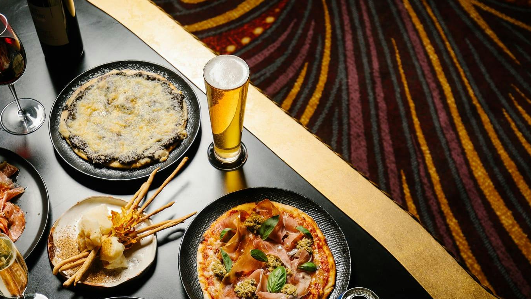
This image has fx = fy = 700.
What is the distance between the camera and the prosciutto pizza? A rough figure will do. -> 102 cm.
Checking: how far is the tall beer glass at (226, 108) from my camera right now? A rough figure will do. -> 104 cm.
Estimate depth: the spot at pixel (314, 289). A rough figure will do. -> 100 cm.
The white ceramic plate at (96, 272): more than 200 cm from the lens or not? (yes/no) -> No.
